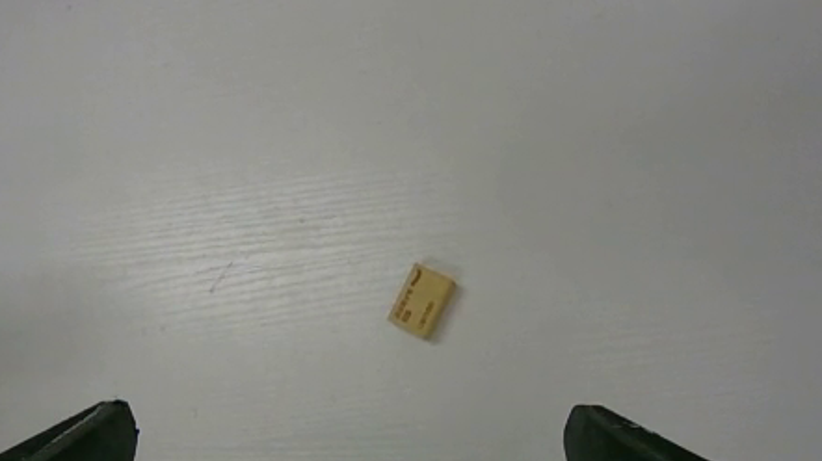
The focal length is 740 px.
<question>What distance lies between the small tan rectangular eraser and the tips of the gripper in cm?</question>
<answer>22.0 cm away.</answer>
